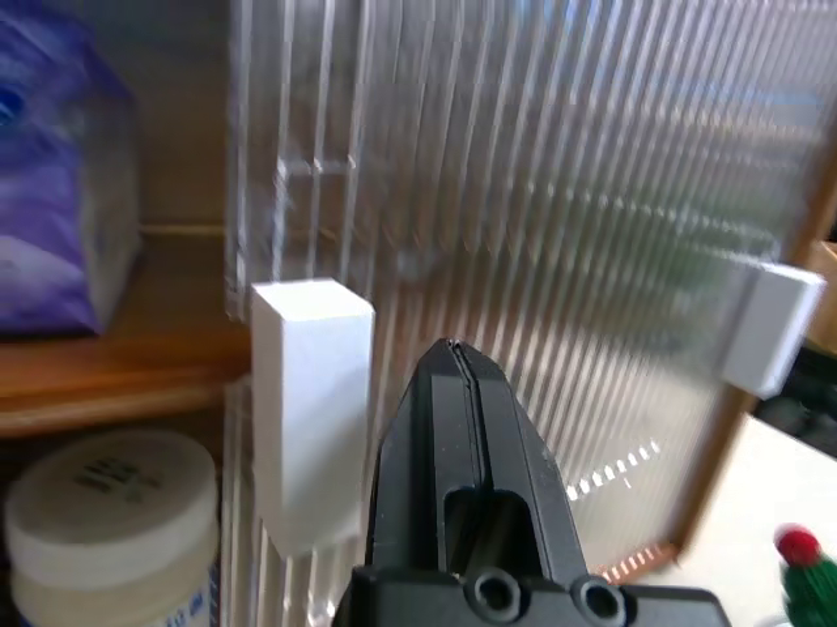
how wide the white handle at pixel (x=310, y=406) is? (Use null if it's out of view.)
2.1 centimeters

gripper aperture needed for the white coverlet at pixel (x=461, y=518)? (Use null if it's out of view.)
null

